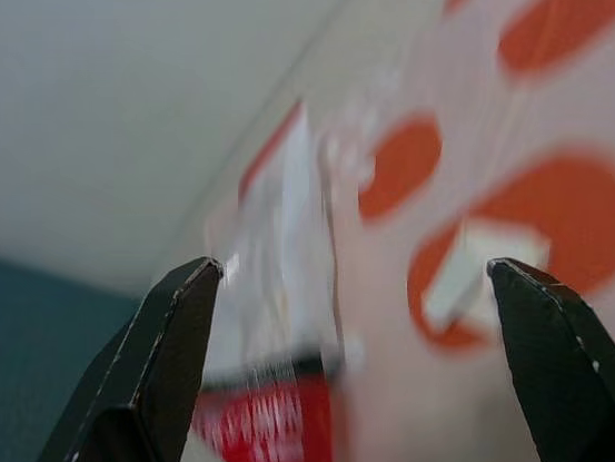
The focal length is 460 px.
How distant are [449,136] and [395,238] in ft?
0.16

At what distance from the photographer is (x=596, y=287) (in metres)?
0.12

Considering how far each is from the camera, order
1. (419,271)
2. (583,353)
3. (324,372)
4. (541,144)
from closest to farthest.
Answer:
1. (583,353)
2. (541,144)
3. (419,271)
4. (324,372)

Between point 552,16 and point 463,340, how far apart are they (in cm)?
12.6

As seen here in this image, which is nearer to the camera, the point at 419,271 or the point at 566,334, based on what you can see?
the point at 566,334

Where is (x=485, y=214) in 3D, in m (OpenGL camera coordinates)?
(0.062, 0.006, -0.154)

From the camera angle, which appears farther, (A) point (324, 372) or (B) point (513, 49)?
(A) point (324, 372)

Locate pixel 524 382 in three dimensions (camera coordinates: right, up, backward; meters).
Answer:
(0.043, -0.030, -0.087)

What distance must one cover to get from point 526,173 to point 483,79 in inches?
2.20

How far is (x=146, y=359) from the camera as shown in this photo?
7.0 cm

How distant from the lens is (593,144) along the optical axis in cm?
13.1

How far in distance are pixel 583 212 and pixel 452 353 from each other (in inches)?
2.36

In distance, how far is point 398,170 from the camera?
20.6 centimetres

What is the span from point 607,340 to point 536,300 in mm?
16

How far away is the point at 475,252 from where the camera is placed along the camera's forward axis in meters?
0.15

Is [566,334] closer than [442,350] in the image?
Yes

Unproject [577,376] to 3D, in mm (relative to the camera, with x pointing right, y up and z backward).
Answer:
(44, -24, -71)

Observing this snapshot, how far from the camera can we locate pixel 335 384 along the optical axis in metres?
0.19

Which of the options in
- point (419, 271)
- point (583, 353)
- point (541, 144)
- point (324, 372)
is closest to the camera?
point (583, 353)

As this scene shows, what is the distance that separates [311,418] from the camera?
0.19 meters

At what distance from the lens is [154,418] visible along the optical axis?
2.71 inches

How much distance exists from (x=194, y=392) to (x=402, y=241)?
0.12 m

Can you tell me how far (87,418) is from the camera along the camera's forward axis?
63 millimetres
